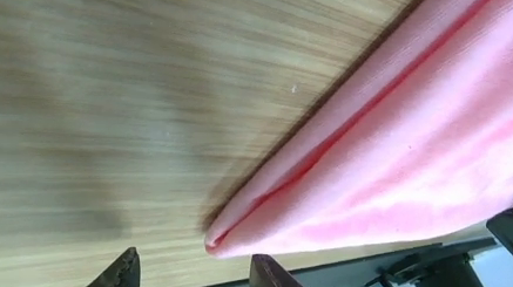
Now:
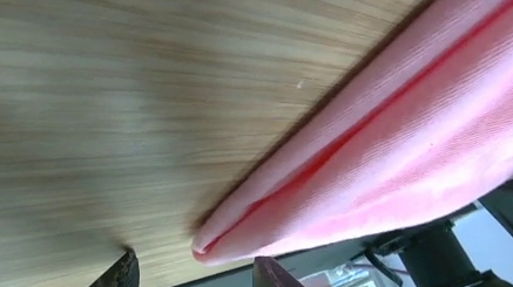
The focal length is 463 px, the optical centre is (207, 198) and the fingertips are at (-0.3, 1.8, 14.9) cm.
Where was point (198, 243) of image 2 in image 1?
[210, 236]
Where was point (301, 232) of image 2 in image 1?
[302, 229]
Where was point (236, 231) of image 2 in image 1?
[243, 225]
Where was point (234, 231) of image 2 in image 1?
[241, 225]
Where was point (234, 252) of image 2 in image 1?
[241, 248]
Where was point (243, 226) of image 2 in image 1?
[249, 221]
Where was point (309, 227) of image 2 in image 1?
[309, 225]
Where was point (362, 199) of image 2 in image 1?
[354, 199]
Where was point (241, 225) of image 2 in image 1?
[247, 219]
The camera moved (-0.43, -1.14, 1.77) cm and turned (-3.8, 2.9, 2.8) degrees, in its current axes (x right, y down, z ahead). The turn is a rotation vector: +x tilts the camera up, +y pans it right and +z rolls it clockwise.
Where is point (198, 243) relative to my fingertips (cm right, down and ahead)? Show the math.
Same point in image 1: (210, 236)
Lens distortion: small
Corrected for the turn = (210, 236) rotated by (3.8, -2.9, -2.8) degrees = (188, 206)
Parallax in y = 206 − 243 = -37 px
Pixels from centre = 206 − 198 = 8 px
Depth = (focal length × move down − pixels from centre × move ahead) ÷ parallax = (463 × (-1.14) − 8 × 1.77) ÷ (-37) = (-527.82 − 14.16) ÷ (-37) = -541.98 ÷ (-37) = 14.6 cm
Right of the camera = (x − centre x) × depth ÷ focal length = (198 − 207) × 14.6 ÷ 463 = -0.3 cm
Down from the camera = (y − centre y) × depth ÷ focal length = (243 − 198) × 14.6 ÷ 463 = 1.4 cm
From the fingertips = (right, down, depth) − fingertips = (-0.3, 1.4, 14.6) − (-0.3, 1.8, 14.9) = (0.0, -0.4, -0.3) cm
If I closed now, would that point be between the fingertips? yes
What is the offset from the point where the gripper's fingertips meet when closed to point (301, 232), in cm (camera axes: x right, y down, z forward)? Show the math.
Same point in image 1: (302, 229)
Lens distortion: small
Corrected for the turn = (302, 229) rotated by (3.8, -2.9, -2.8) degrees = (278, 194)
Parallax in y = 194 − 232 = -38 px
Pixels from centre = 194 − 198 = -4 px
Depth = (focal length × move down − pixels from centre × move ahead) ÷ parallax = (463 × (-1.14) − (-4) × 1.77) ÷ (-38) = (-527.82 − (-7.08)) ÷ (-38) = -520.74 ÷ (-38) = 13.7 cm
Right of the camera = (x − centre x) × depth ÷ focal length = (301 − 207) × 13.7 ÷ 463 = 2.8 cm
Down from the camera = (y − centre y) × depth ÷ focal length = (232 − 198) × 13.7 ÷ 463 = 1.0 cm
From the fingertips = (right, down, depth) − fingertips = (2.8, 1.0, 13.7) − (-0.3, 1.8, 14.9) = (3.1, -0.8, -1.2) cm
If I closed now, would that point be between the fingertips? maybe
